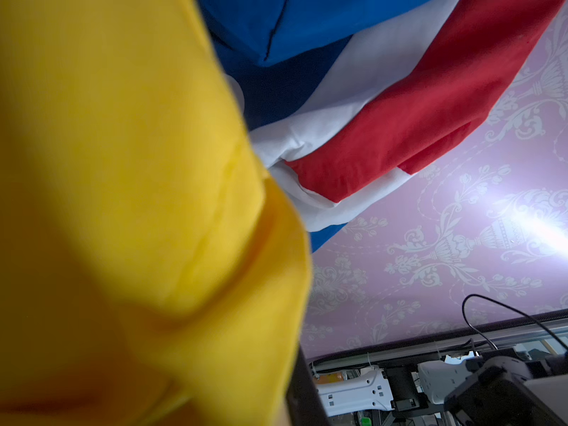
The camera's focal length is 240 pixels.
proximity winner pixel (543, 150) vs pixel (383, 171) = pixel (383, 171)
closer to viewer pixel (313, 339) vs pixel (560, 104) = pixel (560, 104)
viewer distance to pixel (369, 331) = 773mm
lens-to-pixel (379, 122) distance = 147mm
viewer distance to pixel (363, 80) = 161mm
distance between pixel (383, 171) and pixel (363, 80) = 59mm
measured distance pixel (543, 150) to pixel (313, 339) = 772mm
